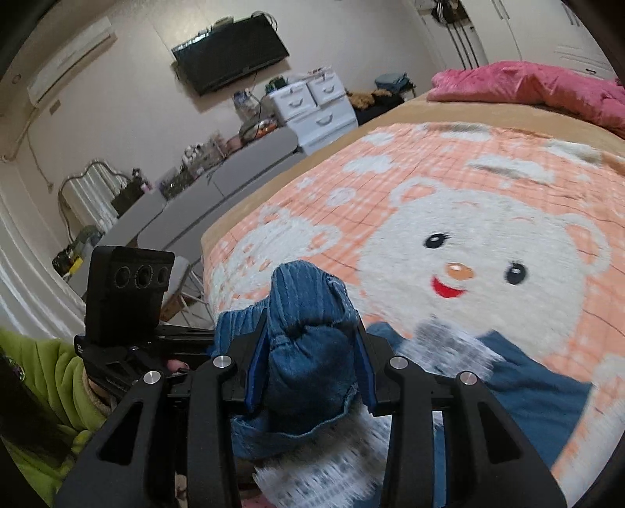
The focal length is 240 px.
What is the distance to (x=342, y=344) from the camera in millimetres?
101

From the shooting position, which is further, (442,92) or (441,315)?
(442,92)

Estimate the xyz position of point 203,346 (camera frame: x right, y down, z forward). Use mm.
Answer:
(-94, 77, 185)

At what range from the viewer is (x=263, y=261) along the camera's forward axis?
1.364 feet

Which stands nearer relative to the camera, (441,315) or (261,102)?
(441,315)

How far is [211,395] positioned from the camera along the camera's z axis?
0.197 ft

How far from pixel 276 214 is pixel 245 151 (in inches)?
38.79

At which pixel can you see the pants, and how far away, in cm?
[308, 336], 9.7 cm

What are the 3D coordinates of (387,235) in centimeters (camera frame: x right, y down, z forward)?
(10.7, -3.1, 32.1)

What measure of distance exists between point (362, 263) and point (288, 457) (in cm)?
24.0

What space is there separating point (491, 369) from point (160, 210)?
149.6 centimetres

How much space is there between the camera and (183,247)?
51.19 inches

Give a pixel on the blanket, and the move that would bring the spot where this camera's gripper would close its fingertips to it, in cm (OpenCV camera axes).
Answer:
[449, 195], offset (21.3, -13.3, 18.7)

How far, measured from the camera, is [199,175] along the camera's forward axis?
140.9 cm

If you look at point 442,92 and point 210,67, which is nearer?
point 442,92

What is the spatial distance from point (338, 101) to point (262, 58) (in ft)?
2.212

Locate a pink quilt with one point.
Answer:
(539,90)

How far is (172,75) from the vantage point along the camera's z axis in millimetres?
1097

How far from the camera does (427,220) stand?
0.303 metres

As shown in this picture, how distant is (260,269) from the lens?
0.403 meters
